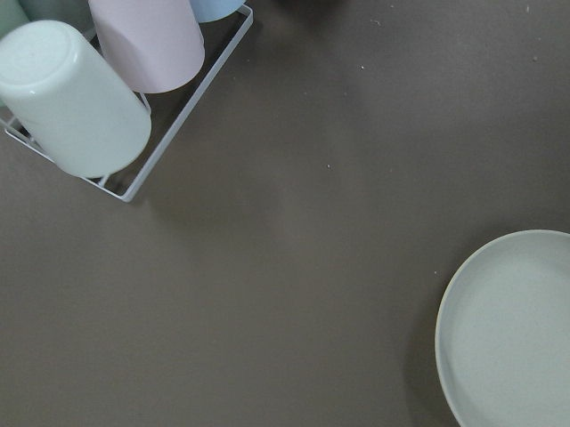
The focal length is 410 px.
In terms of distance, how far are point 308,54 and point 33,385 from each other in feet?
1.283

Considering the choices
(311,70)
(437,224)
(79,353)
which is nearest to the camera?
(79,353)

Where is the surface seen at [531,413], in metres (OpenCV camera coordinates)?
(0.211, 0.169, 0.353)

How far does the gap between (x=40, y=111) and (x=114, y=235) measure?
15.6 cm

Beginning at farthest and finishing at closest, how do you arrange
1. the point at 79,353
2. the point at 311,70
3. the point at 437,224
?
the point at 311,70 → the point at 437,224 → the point at 79,353

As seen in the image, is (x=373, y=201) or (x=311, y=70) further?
(x=311, y=70)

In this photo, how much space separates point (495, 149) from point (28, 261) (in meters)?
0.447

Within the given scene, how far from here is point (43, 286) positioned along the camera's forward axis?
361 mm

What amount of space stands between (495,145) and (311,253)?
0.211m

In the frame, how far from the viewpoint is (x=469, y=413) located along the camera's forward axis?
349 mm

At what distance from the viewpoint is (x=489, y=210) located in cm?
39.2

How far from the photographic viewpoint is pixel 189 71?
1.018 feet

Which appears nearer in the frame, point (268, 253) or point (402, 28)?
point (268, 253)

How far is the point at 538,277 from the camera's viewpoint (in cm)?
37.9

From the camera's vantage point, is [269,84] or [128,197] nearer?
[128,197]

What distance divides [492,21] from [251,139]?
0.285 metres

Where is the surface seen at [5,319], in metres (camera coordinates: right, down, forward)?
(-0.240, 0.089, 0.353)

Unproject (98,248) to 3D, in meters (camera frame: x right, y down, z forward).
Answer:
(-0.167, 0.029, 0.369)

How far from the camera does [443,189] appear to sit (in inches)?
15.50

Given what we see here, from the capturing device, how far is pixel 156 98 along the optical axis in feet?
1.314

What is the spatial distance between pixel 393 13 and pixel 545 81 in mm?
171

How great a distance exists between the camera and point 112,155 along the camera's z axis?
0.928ft

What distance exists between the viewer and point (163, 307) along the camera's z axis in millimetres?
361
